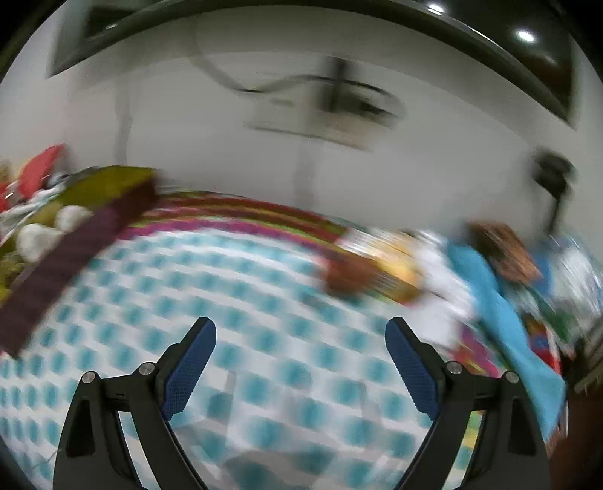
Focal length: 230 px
Query: For this image, is the camera closer to the spot at x=106, y=272 or not, when compared with the spot at x=204, y=121?
Result: yes
Query: Along the viewing direction, how far away is the spot at x=356, y=132, in centimetres? A rough figure will do.
Result: 28
Query: Is the spot at x=203, y=222 nearer to the point the photo was taken from than the spot at x=144, y=255?
Result: no
Query: Tell me if the spot at x=136, y=222 is beyond 20 cm from the camera.
Result: yes
Query: Guess how far the spot at x=387, y=436 is from the lens. In centimetres, please. A rough figure will do.
Result: 12
Query: what is distance between the spot at x=387, y=436 and the spot at x=203, y=222
In centimetres, please. A rough figure will do.
Result: 31
Query: Can you measure the spot at x=204, y=121 to the spot at x=144, y=255, in centimetres? A rough figure will do.
Result: 23
